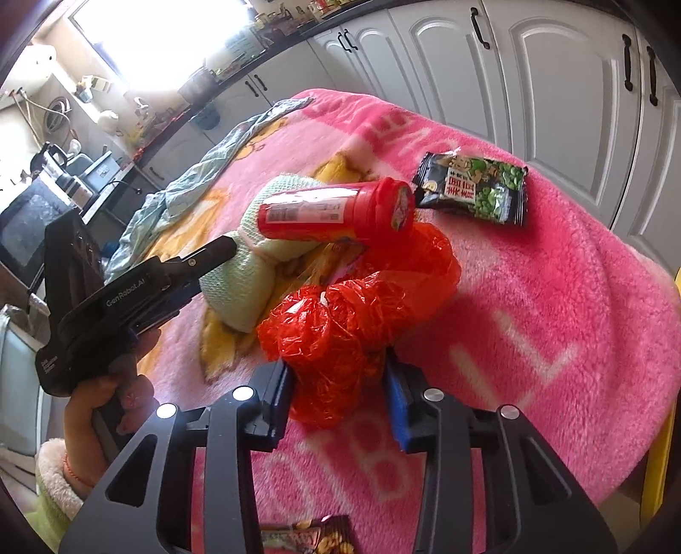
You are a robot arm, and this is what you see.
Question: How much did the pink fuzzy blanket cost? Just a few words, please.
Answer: Can't tell from the photo.

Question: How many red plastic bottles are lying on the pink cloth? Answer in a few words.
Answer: Just one.

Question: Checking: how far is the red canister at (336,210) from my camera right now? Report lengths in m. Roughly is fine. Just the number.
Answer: 0.12

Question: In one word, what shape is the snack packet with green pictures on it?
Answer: Rectangular

